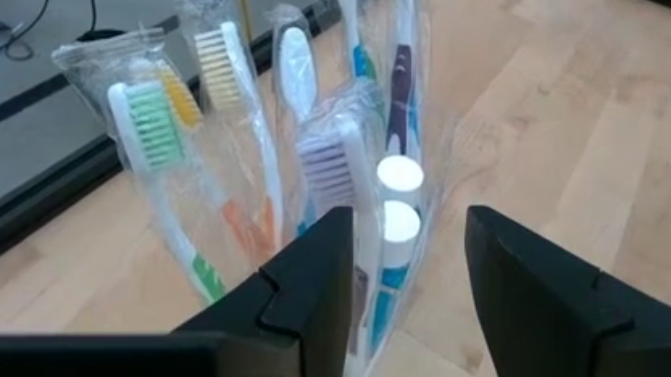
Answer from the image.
To make the toothbrush seen at (141, 108)'s bounding box enclose the white cap seen at (399, 173) as well, do you extend it on the right or left side? right
Does moving the toothbrush seen at (141, 108) to the image centre require increasing its x-coordinate? yes
